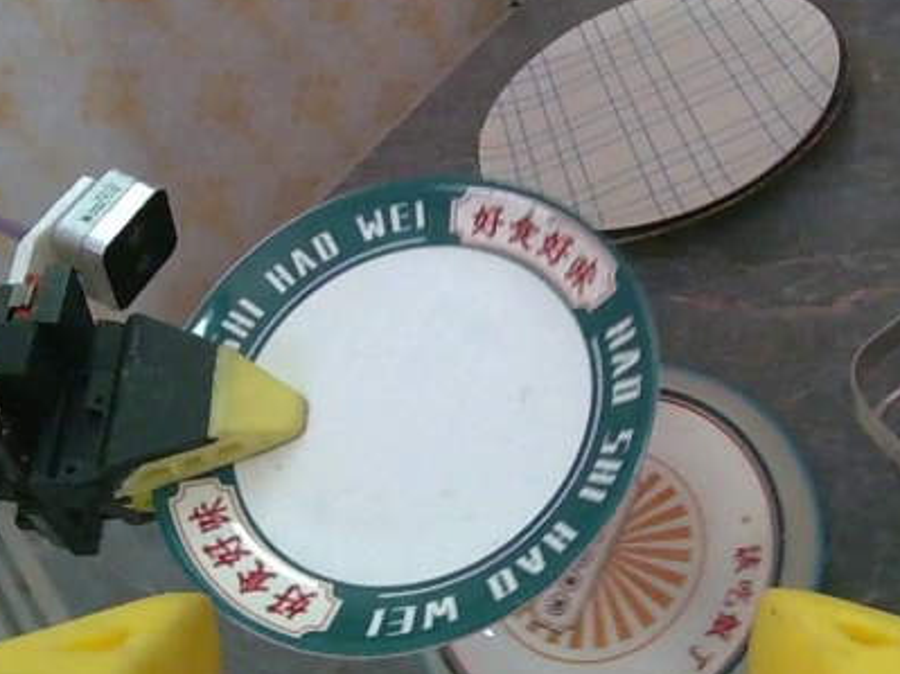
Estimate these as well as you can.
forward end effector travel left to the sunburst plate @ (698, 602): 8.9 inches
fingertip-to-green-rimmed plate @ (427, 422) lateral offset: Left: 0.7 inches
tool tip to the green-rimmed plate @ (427, 422) along axis: 7.5 inches
